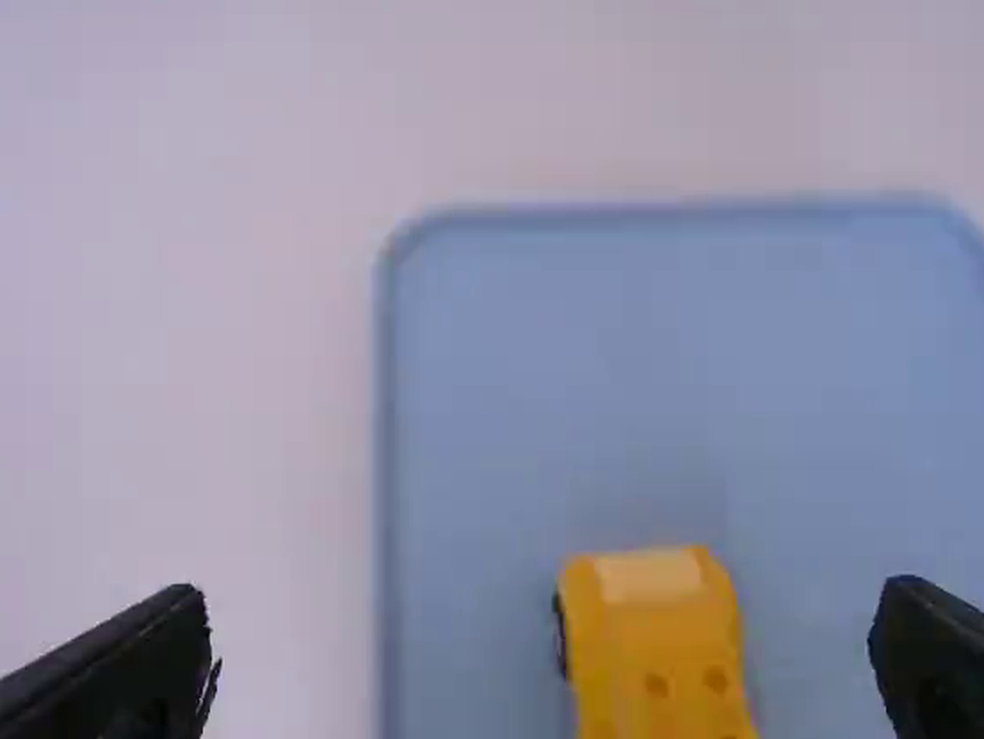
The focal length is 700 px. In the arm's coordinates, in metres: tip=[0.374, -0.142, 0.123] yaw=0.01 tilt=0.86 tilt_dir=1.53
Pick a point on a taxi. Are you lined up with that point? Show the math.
Taxi: at (662, 677)
Spot straight below the gripper: (520, 646)
Error right in the picture ≈ 0.039 m
Error up in the picture ≈ -0.009 m
Picture right, in the arm's axes = (cos(yaw), sin(yaw)) = (cos(0.01), sin(0.01)) = (1.000, 0.010)
Picture up, in the arm's axes = (-sin(yaw), cos(yaw)) = (-0.010, 1.000)
Move = error right × picture right + error up × picture up = 0.039 × (1.000, 0.010) + (-0.009) × (-0.010, 1.000) = (0.039, -0.009) m
Goal = tip + move = (0.374, -0.142) + (0.039, -0.009) = (0.413, -0.151) m
Distance to move = √(0.039² + (-0.009)²) = 0.040 m
Lined up (within 0.02 m)? 0.040 ≥ 0.02, so no
